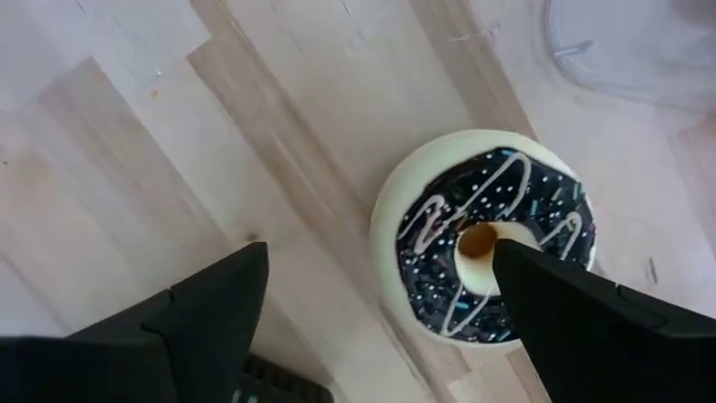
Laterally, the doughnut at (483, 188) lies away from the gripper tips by thirty-one millimetres right.
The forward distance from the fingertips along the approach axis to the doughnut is seventeen millimetres.
